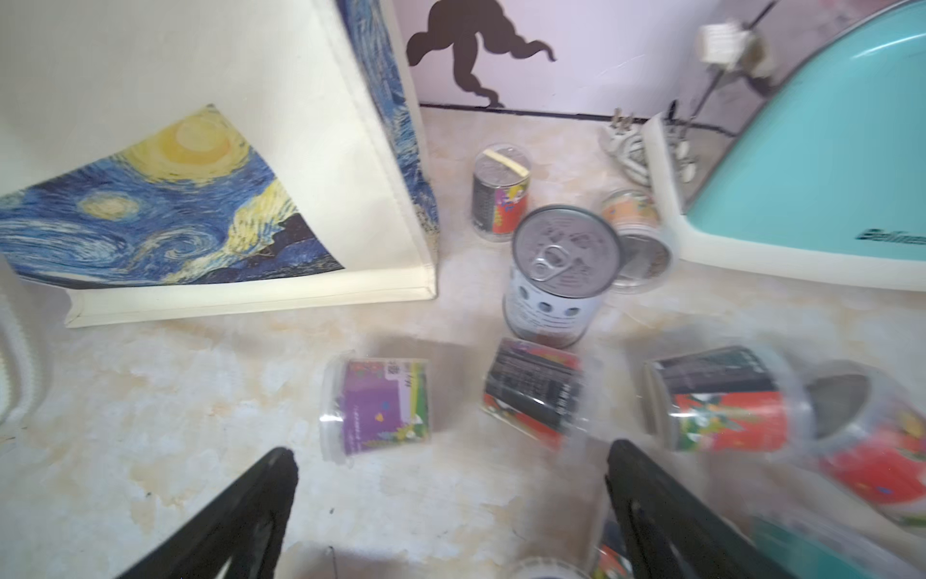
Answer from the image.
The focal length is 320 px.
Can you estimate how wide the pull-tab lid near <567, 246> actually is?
0.073m
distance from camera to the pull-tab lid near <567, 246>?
0.228m
